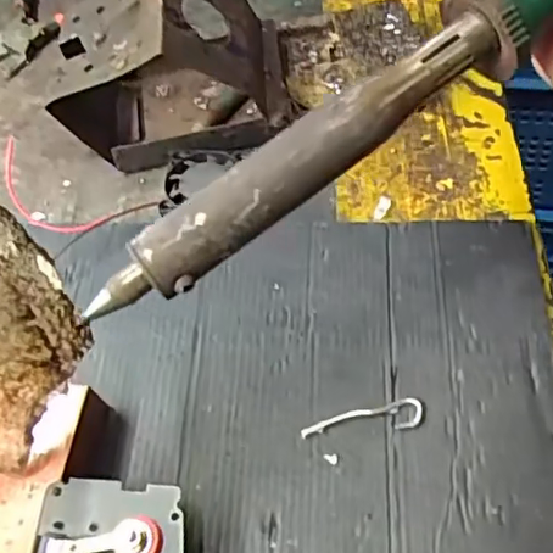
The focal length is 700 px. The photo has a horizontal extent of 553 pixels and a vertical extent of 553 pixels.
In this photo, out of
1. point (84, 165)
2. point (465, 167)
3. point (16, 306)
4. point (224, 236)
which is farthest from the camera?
point (84, 165)

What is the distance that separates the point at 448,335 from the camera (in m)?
0.288

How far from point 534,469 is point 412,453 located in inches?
1.74

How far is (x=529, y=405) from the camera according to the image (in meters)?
0.269

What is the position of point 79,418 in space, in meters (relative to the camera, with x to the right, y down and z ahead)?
(-0.077, 0.056, 0.281)

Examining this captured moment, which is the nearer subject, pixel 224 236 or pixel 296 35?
pixel 224 236

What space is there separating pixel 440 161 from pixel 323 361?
122mm

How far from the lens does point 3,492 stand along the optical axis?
260 millimetres

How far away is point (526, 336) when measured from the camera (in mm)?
282

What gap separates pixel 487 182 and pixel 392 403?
122mm

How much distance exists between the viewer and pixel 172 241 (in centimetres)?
19.0

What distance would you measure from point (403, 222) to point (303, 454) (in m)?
0.119

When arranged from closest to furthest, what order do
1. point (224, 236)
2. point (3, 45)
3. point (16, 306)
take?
point (224, 236), point (16, 306), point (3, 45)

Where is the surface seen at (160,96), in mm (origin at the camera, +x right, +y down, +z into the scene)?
(-65, -101, 393)

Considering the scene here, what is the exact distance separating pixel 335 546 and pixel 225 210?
134 mm

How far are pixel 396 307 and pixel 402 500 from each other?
0.080 meters

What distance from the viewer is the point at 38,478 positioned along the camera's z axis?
0.261 meters

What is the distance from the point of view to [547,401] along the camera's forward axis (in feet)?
0.883

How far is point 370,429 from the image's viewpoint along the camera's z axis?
0.272 metres

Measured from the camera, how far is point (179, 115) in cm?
38.3

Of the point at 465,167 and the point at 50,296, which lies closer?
the point at 50,296

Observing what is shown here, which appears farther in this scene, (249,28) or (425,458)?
(249,28)

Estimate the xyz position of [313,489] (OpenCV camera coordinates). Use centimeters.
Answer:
(1.4, 7.9, 26.5)
